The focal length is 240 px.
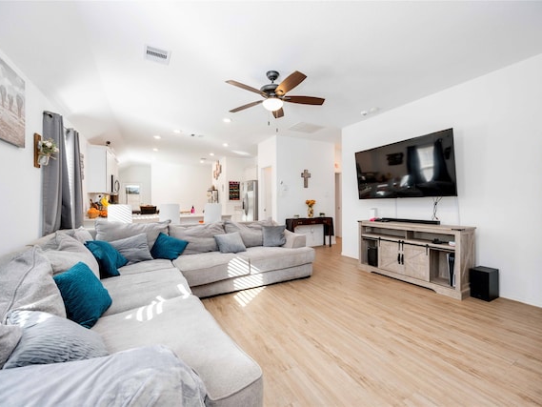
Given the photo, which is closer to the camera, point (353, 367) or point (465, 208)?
point (353, 367)

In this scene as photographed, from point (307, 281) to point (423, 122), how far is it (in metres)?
2.96

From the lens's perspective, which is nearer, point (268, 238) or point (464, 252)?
point (464, 252)

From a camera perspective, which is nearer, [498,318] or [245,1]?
[245,1]

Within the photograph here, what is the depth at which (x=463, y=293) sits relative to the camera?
9.07 feet

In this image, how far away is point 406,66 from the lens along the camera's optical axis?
9.16 ft

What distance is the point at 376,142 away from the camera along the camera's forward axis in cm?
433

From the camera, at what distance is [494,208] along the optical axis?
289 cm

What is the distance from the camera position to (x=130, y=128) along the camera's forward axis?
17.5 feet

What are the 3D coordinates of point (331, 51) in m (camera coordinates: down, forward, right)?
(-1.59, 2.53, 0.64)

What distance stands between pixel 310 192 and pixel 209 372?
5225 mm

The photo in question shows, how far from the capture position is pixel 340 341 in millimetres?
1995

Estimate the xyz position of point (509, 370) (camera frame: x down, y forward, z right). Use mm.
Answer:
(1139, 1618, 1627)

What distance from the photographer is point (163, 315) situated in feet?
5.01

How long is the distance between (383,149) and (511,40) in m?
1.78

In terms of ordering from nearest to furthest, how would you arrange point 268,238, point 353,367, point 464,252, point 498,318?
point 353,367 → point 498,318 → point 464,252 → point 268,238

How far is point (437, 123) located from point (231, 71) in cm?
296

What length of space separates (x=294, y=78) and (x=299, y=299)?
96.7 inches

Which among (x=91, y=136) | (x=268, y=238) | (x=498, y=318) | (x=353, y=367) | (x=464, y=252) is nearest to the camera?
(x=353, y=367)

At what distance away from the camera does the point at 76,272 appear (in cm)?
156

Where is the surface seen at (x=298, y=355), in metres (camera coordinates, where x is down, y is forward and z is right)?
(1.15, 1.83, 0.21)

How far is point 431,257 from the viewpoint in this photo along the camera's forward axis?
10.4ft

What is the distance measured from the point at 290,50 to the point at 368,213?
3.17 meters
